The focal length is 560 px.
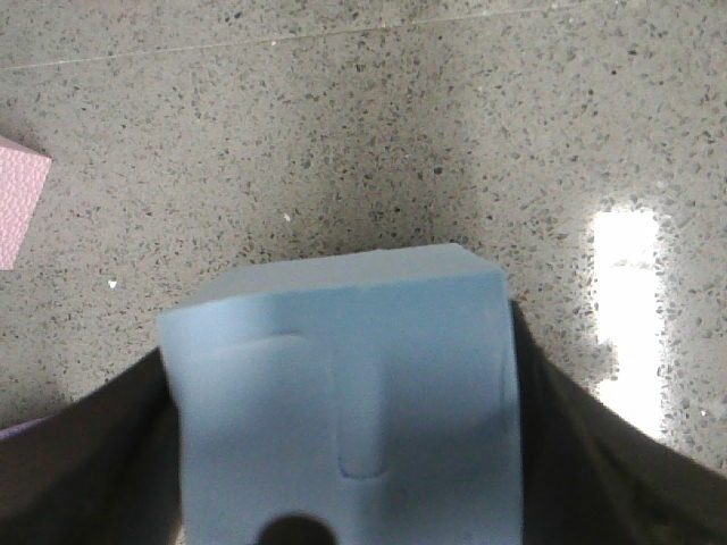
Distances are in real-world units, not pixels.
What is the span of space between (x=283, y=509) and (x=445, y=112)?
0.174m

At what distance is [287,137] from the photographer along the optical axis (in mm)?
245

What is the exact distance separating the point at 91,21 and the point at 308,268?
232 millimetres

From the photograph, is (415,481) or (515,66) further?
(515,66)

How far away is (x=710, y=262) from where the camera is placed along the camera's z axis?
0.200 metres

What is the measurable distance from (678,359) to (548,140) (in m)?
0.093

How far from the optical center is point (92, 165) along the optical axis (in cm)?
27.1

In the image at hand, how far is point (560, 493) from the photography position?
87 millimetres

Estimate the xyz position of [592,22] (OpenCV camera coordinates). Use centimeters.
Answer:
(8.7, -8.6, 21.5)

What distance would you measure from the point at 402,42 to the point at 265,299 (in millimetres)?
176

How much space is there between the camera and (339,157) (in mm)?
238

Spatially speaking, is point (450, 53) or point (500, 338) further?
point (450, 53)

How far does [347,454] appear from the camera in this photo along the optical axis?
89mm

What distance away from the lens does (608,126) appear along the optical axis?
8.31 inches

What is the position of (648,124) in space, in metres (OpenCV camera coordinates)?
(0.105, -0.045, 0.207)

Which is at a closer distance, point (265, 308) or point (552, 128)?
point (265, 308)

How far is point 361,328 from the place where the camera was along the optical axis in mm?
88
